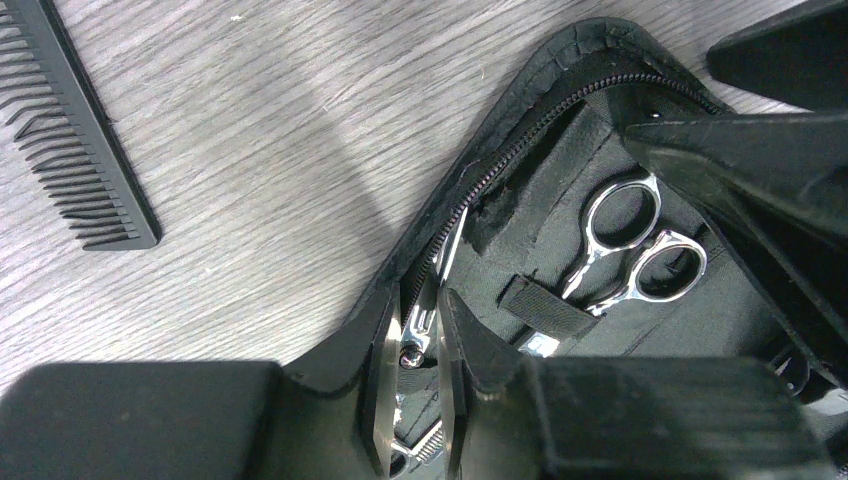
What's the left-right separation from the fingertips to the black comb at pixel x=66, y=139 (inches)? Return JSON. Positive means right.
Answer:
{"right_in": -3.7}
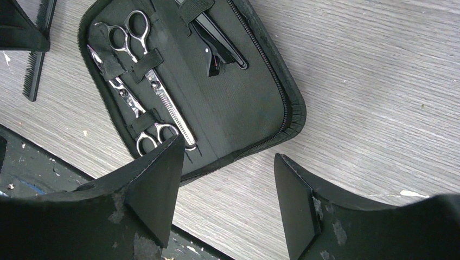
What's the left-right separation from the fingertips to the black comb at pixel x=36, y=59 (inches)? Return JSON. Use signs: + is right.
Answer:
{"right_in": -9.8}
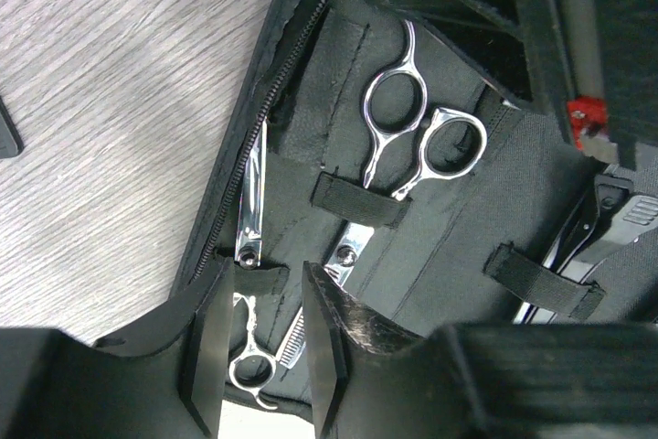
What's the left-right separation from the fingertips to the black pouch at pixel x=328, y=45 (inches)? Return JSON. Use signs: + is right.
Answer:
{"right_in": 0.9}
